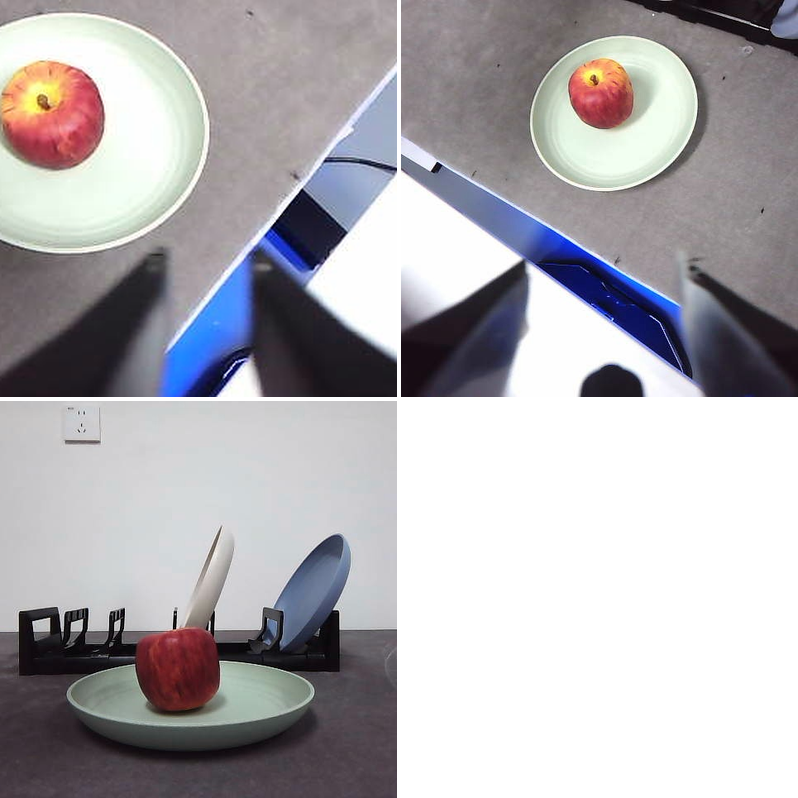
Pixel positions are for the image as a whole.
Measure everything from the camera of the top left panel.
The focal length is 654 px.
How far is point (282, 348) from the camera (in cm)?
10.0
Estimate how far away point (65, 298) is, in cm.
43.9
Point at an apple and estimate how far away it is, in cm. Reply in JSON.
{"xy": [51, 114], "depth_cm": 43.2}
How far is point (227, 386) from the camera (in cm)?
42.7
